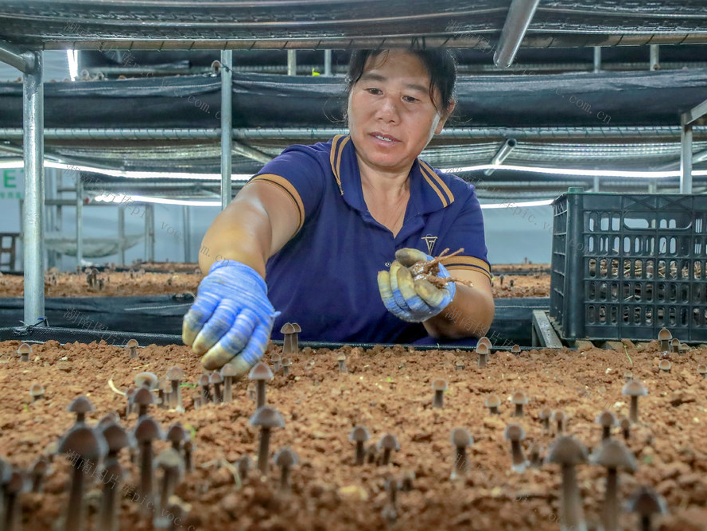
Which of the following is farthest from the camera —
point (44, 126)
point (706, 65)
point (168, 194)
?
point (168, 194)

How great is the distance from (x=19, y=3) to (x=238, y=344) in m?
1.02

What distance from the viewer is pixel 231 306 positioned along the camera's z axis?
123 cm

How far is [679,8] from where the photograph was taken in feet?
4.05

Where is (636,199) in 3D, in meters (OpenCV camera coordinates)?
(1.09, -0.25, 2.03)

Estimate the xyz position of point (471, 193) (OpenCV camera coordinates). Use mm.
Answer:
(558, -341, 2492)

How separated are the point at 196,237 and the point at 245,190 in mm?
13440

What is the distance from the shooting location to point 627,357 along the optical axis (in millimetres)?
1697

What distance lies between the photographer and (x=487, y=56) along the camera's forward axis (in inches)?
237

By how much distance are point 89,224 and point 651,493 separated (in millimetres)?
14567

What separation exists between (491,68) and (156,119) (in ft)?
11.8

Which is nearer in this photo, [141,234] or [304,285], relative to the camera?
[304,285]

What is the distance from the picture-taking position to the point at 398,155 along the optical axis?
2.13 meters

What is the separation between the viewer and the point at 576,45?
155cm

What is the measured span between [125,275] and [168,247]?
8.93m

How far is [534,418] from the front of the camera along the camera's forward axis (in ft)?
3.81

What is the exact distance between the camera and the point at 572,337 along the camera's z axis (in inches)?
83.1

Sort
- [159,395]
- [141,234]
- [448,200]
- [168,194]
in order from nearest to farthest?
[159,395] < [448,200] < [168,194] < [141,234]

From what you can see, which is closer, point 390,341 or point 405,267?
point 405,267

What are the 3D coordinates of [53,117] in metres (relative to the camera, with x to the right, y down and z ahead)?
(-1.87, -0.92, 3.29)

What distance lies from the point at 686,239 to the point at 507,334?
134 cm

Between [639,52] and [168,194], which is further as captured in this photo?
[168,194]

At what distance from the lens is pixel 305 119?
3.33 meters
